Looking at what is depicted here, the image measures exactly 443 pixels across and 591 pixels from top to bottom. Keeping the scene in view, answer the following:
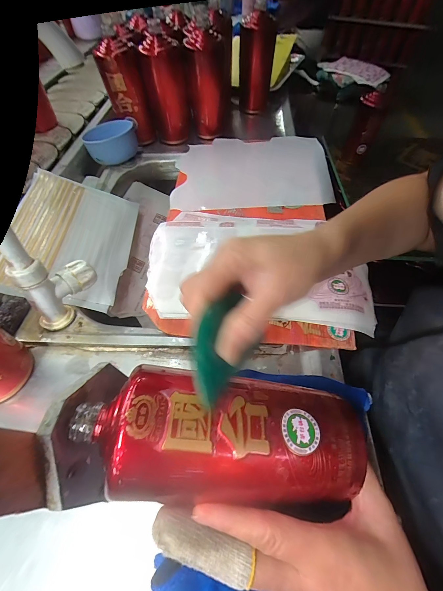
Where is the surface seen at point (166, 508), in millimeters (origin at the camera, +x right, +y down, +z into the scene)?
(-34, 133, 158)

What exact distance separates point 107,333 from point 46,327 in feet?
0.251

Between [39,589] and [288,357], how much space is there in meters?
0.303

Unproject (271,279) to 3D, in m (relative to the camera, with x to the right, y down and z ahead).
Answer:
(0.035, -0.011, 0.181)

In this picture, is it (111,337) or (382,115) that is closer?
(111,337)

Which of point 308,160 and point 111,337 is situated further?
point 308,160

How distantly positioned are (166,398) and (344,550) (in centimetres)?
13.9

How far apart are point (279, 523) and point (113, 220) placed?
19.04 inches

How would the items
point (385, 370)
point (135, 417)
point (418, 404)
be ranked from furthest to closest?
point (385, 370) → point (418, 404) → point (135, 417)

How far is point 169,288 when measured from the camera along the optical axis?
0.355 meters

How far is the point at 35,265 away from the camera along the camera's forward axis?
0.277 metres

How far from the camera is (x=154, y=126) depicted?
53.1cm

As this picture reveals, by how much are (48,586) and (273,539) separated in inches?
8.23

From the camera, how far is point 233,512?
0.156 meters

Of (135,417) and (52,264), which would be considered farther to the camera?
(52,264)

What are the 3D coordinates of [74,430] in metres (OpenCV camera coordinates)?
(-0.098, 0.090, 0.169)

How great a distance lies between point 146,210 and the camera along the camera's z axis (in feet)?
1.720

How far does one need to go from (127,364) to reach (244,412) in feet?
0.648

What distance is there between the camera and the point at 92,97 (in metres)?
0.572

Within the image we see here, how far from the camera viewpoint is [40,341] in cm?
32.1

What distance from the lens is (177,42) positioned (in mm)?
445

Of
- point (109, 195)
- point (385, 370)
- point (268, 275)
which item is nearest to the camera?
point (268, 275)

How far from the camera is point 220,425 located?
0.157 metres
